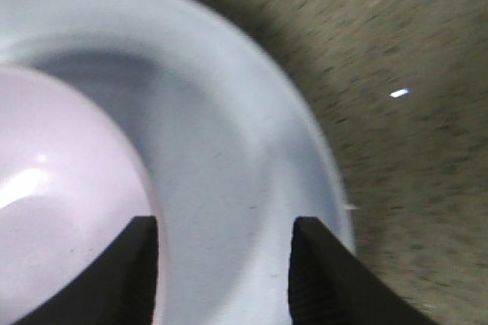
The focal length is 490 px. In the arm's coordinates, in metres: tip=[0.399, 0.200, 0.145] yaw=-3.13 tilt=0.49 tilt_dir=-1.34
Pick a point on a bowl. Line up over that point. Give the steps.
Bowl: pixel (25, 179)
Where the gripper would land: (243, 229)
Gap right in the image ≈ -0.087 m
Gap up in the image ≈ 0.017 m
Image right, in the arm's axes = (cos(yaw), sin(yaw)) = (cos(-3.13), sin(-3.13)) = (-1.000, -0.012)
Image up, in the arm's axes = (-sin(yaw), cos(yaw)) = (0.012, -1.000)
Move = gap right · image right + gap up · image up = -0.087 · (-1.000, -0.012) + 0.017 · (0.012, -1.000) = (0.087, -0.016) m
Target = tip + move = (0.399, 0.200) + (0.087, -0.016) = (0.486, 0.184) m
Length of the move = √(0.087² + (-0.016)²) = 0.088 m
Lined up to begin with (within 0.02 m)? 0.088 ≥ 0.02, so no
